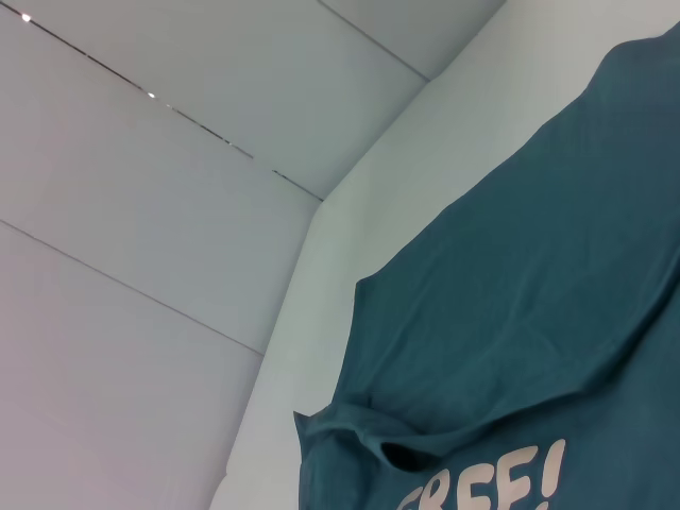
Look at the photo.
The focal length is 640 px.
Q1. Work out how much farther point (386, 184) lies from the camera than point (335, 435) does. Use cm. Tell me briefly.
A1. Roughly 40.1 centimeters.

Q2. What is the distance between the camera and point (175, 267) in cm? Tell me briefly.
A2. About 109.9 centimeters from the camera.

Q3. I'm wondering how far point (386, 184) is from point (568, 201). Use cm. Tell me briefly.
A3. About 50.0 centimeters, straight-line.

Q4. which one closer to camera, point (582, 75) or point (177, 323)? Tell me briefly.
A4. Point (582, 75), by the look of it.

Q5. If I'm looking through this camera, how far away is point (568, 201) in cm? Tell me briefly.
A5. 50.7 centimeters or so.

